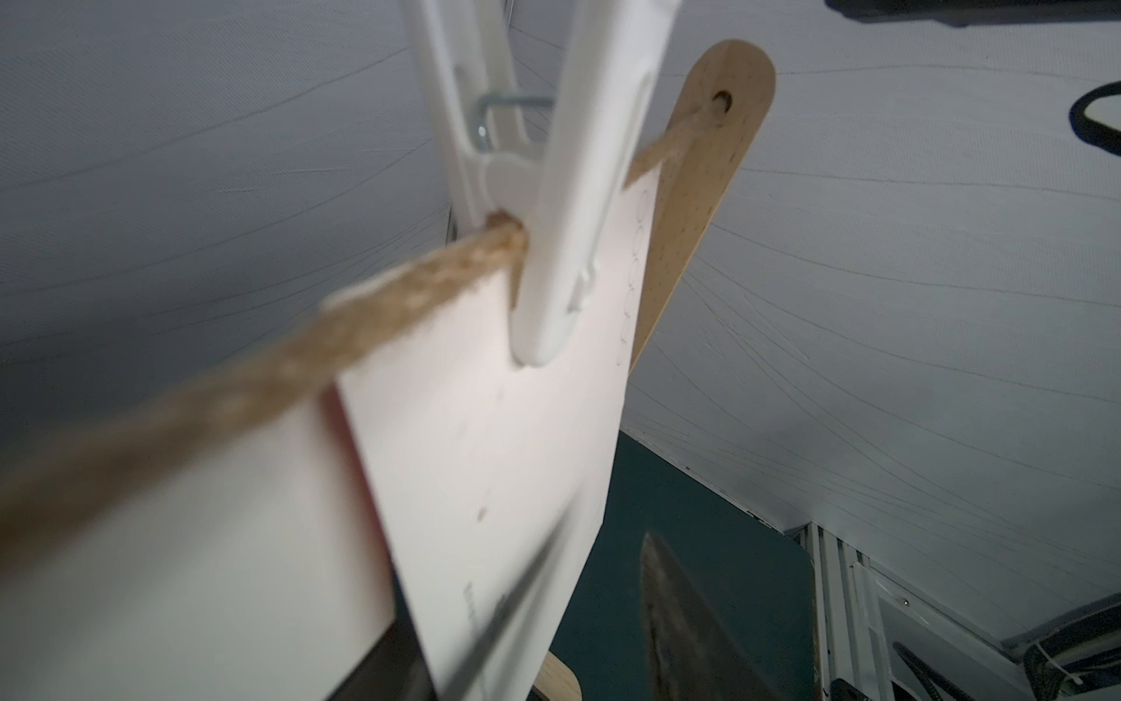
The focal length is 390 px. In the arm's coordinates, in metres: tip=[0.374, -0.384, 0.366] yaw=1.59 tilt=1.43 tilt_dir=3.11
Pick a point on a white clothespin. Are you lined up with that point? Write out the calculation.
White clothespin: pixel (582, 211)
Where the gripper would land if lowered vertically: (542, 586)
Gap right in the picture ≈ -0.019 m, ignoring height (the point only appears right of the landing spot because of the viewpoint)
Gap up in the picture ≈ 0.004 m
Picture right, in the arm's axes = (cos(yaw), sin(yaw)) = (cos(1.59), sin(1.59)) = (-0.019, 1.000)
Picture up, in the arm's axes = (-sin(yaw), cos(yaw)) = (-1.000, -0.019)
Move = gap right × picture right + gap up × picture up = -0.019 × (-0.019, 1.000) + 0.004 × (-1.000, -0.019) = (-0.004, -0.019) m
New position = tip + move = (0.374, -0.384) + (-0.004, -0.019) = (0.370, -0.403) m
Length of the move = √((-0.004)² + (-0.019)²) = 0.019 m
Lined up (within 0.02 m)? 0.019 < 0.02, so yes
